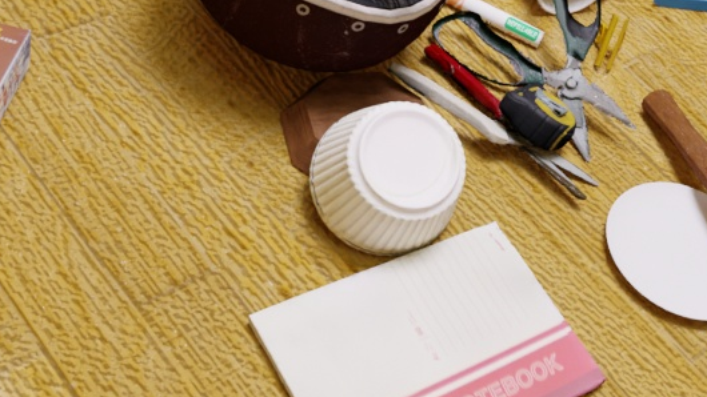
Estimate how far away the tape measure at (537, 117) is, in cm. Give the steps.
Edge pixels: (503, 96), (572, 138)
Physical span parallel to the image plane ≈ 6.6 cm
Apparent span = √((572 − 503)² + (138 − 96)²) = 81 px
Focal length ≈ 1220 px
Distance from the camera = focal length × physical span / apparent span = 1220 × 6.6 / 81 = 99.4 cm
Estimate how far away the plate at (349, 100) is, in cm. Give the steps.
Edge pixels: (290, 162), (406, 89)
Physical span parallel to the image plane ≈ 10.8 cm
Apparent span = √((406 − 290)² + (162 − 89)²) = 137 px
Distance from the camera = focal length × physical span / apparent span = 1220 × 10.8 / 137 = 96.2 cm
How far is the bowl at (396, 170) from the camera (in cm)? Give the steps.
Edge pixels: (308, 179), (465, 179)
Physical span parallel to the image plane ≈ 11.4 cm
Apparent span = 465 − 308 = 157 px
Distance from the camera = focal length × physical span / apparent span = 1220 × 11.4 / 157 = 88.6 cm
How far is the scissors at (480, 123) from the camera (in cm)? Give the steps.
Edge pixels: (401, 63), (588, 184)
Physical span parallel to the image plane ≈ 18.4 cm
Apparent span = √((588 − 401)² + (184 − 63)²) = 223 px
Distance from the camera = focal length × physical span / apparent span = 1220 × 18.4 / 223 = 100.7 cm
